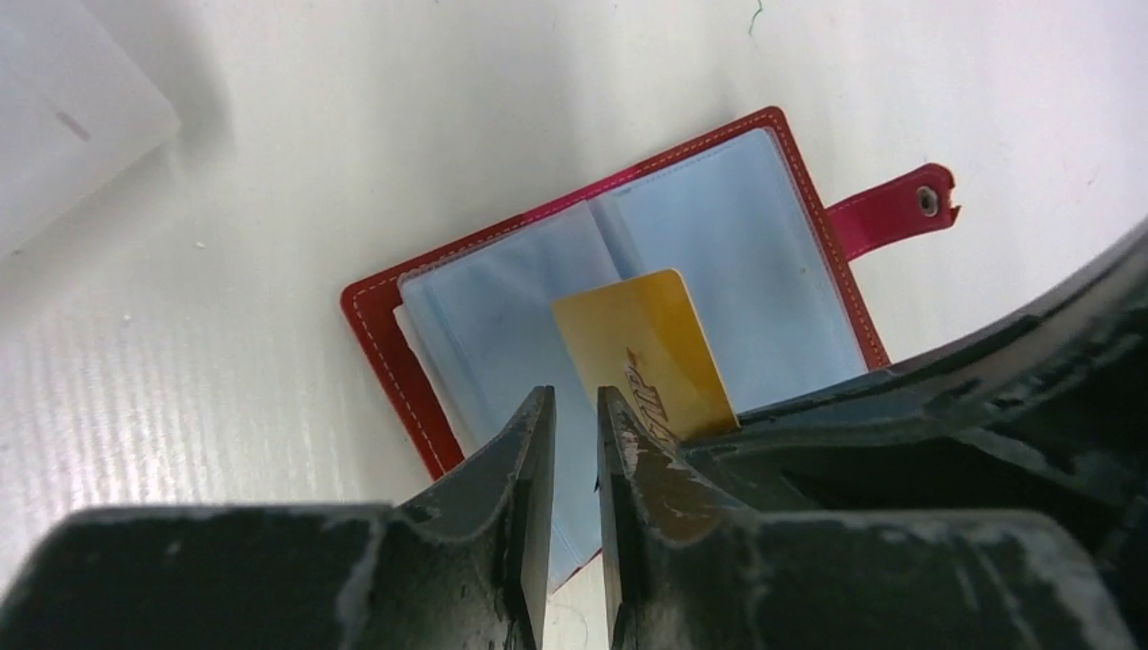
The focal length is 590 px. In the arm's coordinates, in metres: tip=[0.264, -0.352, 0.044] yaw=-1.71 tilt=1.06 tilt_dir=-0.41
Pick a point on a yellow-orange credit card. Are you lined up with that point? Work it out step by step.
Yellow-orange credit card: at (642, 354)
Spot straight below the gripper: (534, 399)
Offset right in the picture ≈ 0.015 m
Offset up in the picture ≈ 0.011 m
Picture right, in the arm's axes = (cos(yaw), sin(yaw)) = (cos(-1.71), sin(-1.71)) = (-0.139, -0.990)
Picture up, in the arm's axes = (-sin(yaw), cos(yaw)) = (0.990, -0.139)
Move = offset right × picture right + offset up × picture up = 0.015 × (-0.139, -0.990) + 0.011 × (0.990, -0.139) = (0.009, -0.016) m
Goal = tip + move = (0.264, -0.352) + (0.009, -0.016) = (0.273, -0.368) m
Distance to move = √(0.009² + (-0.016)²) = 0.018 m
Lined up (within 0.02 m)? 0.018 < 0.02, so yes
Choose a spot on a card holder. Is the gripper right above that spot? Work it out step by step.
Card holder: at (391, 337)
Spot straight below the gripper: (534, 399)
Offset right in the picture ≈ -0.042 m
Offset up in the picture ≈ 0.017 m
Picture right, in the arm's axes = (cos(yaw), sin(yaw)) = (cos(-1.71), sin(-1.71)) = (-0.139, -0.990)
Picture up, in the arm's axes = (-sin(yaw), cos(yaw)) = (0.990, -0.139)
Move = offset right × picture right + offset up × picture up = -0.042 × (-0.139, -0.990) + 0.017 × (0.990, -0.139) = (0.023, 0.039) m
Goal = tip + move = (0.264, -0.352) + (0.023, 0.039) = (0.287, -0.313) m
Distance to move = √(0.023² + 0.039²) = 0.045 m
Lined up (within 0.02 m)? 0.045 ≥ 0.02, so no
